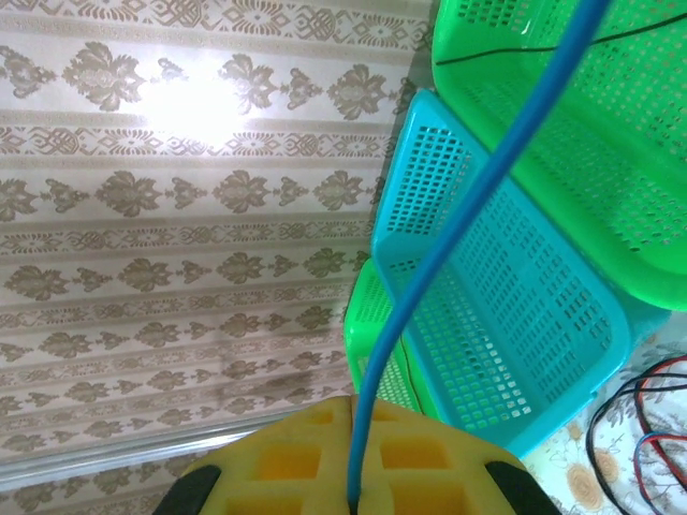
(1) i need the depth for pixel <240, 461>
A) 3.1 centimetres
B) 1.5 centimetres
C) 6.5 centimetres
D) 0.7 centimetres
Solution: C)
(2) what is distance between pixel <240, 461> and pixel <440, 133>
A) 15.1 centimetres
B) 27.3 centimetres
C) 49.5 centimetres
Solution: C)
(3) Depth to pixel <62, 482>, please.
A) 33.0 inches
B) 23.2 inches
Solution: A)
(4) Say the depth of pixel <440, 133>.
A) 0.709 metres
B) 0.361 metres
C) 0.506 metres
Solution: C)
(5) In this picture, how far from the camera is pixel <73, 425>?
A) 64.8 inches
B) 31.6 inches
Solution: B)
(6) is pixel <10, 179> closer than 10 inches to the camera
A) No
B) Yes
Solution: A)
